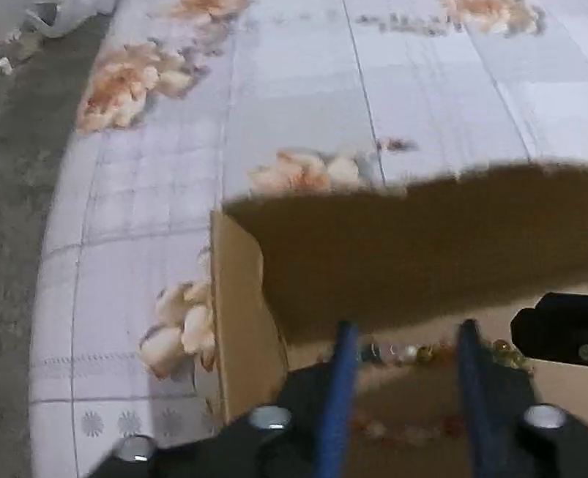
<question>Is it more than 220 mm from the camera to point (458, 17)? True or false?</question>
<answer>True</answer>
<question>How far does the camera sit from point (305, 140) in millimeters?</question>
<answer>About 295 mm from the camera.</answer>
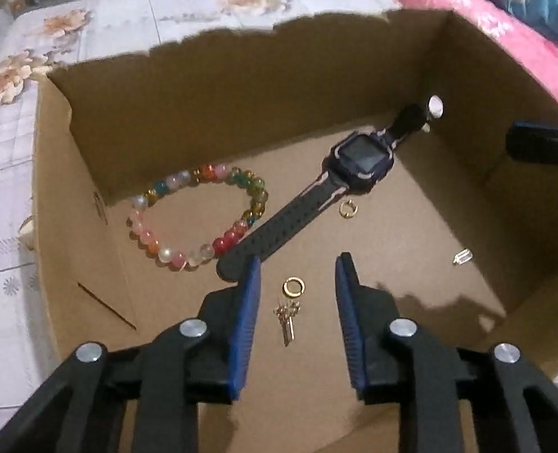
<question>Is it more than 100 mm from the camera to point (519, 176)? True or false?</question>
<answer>True</answer>
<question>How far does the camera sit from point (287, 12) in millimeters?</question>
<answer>About 388 mm from the camera.</answer>
